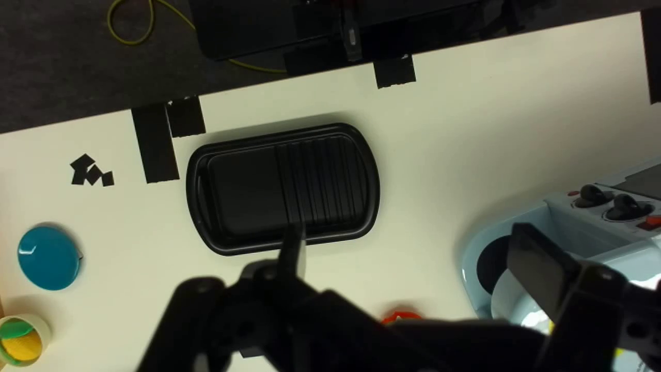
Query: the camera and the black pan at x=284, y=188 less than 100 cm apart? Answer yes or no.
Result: yes
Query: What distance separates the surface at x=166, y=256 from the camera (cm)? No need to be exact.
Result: 58 cm
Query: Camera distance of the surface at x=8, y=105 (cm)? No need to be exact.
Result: 144 cm
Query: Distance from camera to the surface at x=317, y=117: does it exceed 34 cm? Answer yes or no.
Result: yes
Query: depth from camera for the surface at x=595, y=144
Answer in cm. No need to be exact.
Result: 49 cm
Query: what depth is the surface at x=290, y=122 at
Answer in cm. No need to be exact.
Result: 53 cm
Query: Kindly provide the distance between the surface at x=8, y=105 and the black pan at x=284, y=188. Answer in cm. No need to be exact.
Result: 150 cm
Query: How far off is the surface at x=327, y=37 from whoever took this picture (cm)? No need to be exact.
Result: 49 cm
